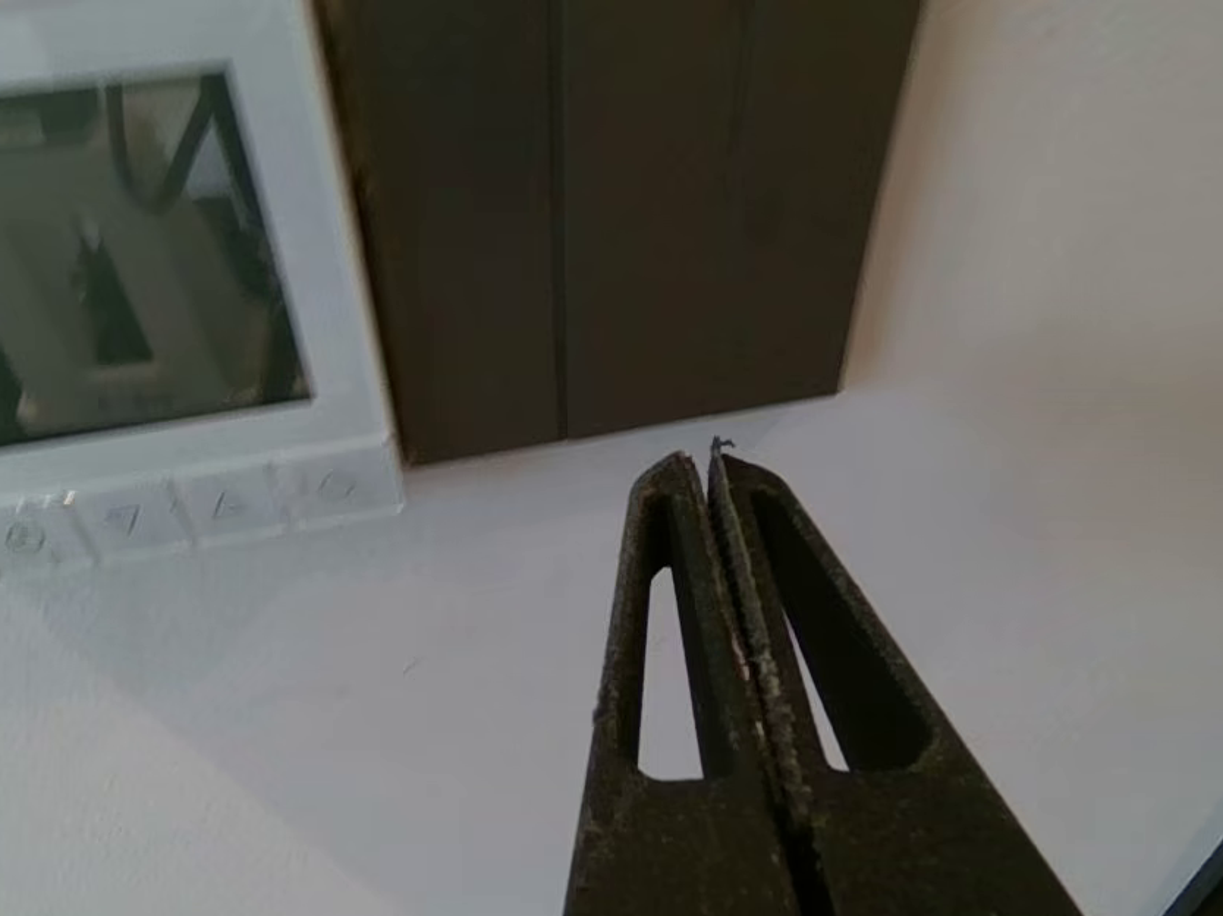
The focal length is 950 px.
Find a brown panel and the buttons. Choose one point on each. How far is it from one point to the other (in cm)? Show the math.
Brown panel: at (596, 204), depth ≈ 15.1 cm
Buttons: at (126, 515), depth ≈ 16.2 cm
Gap in the image plane ≈ 9.4 cm
Depth gap = 16.2 - 15.1 = 1.1 cm
Total distance = √(gap in the image plane² + depth gap²) = √(9.4² + 1.1²) = 9.5 cm
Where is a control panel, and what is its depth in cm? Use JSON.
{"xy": [3, 280], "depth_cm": 13.2}
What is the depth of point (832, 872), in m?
0.07
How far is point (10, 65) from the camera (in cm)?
11.4
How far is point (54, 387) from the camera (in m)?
0.14
